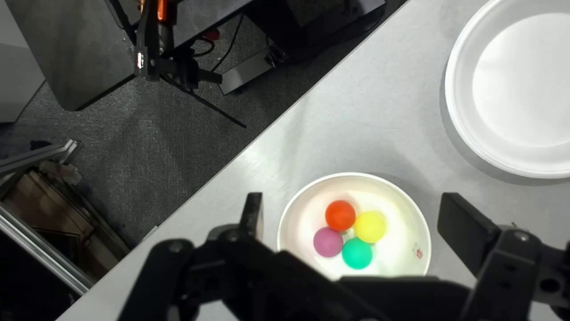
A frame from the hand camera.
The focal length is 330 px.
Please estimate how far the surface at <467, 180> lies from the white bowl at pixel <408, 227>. Around 3.9 inches.
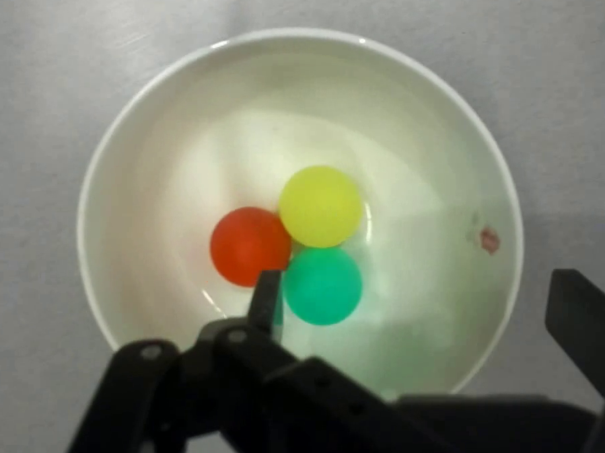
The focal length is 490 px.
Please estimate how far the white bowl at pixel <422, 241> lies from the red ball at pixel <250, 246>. Around 3.5 inches.
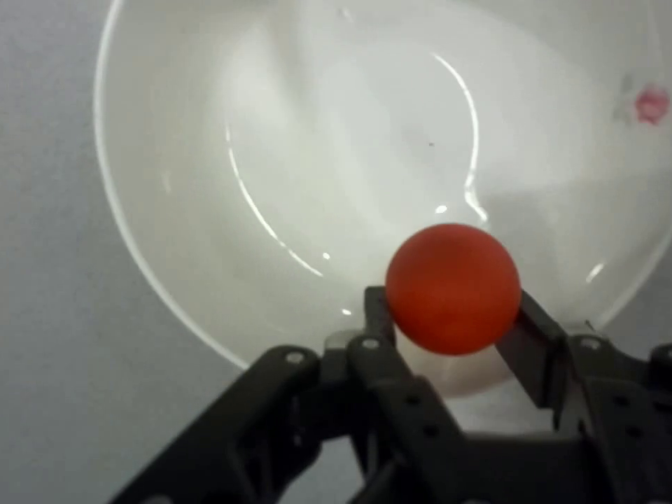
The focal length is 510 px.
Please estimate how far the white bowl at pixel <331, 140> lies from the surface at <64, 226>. Around 5.7 inches.
